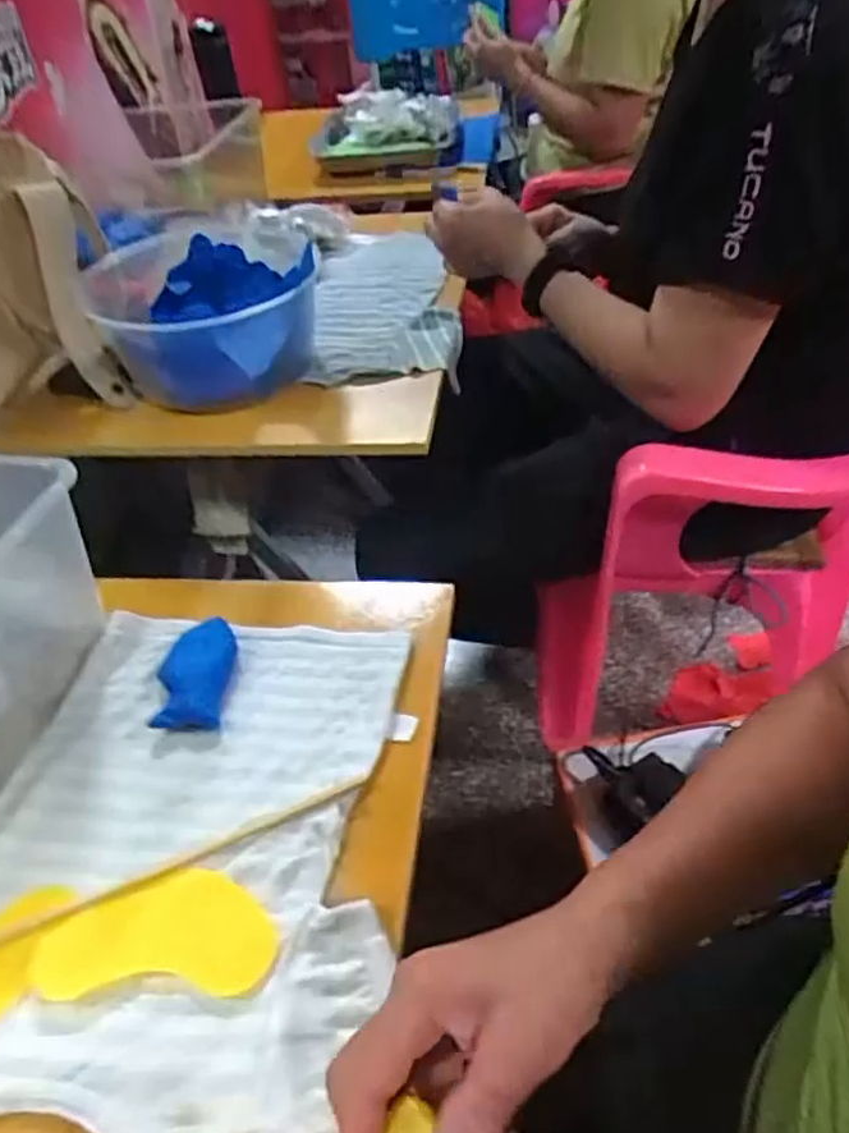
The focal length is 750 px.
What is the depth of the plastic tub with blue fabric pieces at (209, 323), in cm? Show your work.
Endpoints: (85, 299), (314, 299)
Real size ≈ 23.3 cm
Size in pixels = 314 - 85 = 229 px
Distance = focal length × real size / size in pixels = 750 × 23.3 / 229 = 76.3 cm
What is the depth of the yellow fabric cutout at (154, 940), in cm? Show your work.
Endpoints: (37, 945), (279, 940)
Real size ≈ 13.2 cm
Size in pixels = √((279 - 37)² + (945 - 940)²) = 242 px
Distance = focal length × real size / size in pixels = 750 × 13.2 / 242 = 40.9 cm
